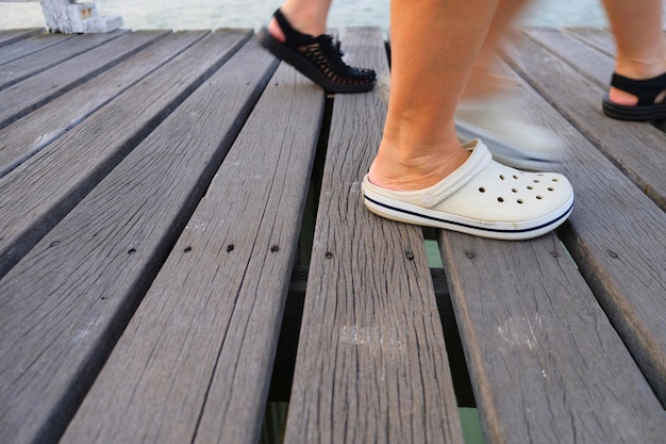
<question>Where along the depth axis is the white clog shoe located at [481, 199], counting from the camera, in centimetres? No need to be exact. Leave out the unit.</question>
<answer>103</answer>
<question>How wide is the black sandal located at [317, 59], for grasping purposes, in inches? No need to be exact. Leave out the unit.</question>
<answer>3</answer>
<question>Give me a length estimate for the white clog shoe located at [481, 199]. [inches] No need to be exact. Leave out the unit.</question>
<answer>10</answer>
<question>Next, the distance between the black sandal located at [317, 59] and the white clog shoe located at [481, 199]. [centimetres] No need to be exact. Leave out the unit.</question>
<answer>61</answer>
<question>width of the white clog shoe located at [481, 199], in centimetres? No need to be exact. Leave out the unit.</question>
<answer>11</answer>
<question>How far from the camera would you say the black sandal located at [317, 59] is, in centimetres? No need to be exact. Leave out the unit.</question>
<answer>154</answer>
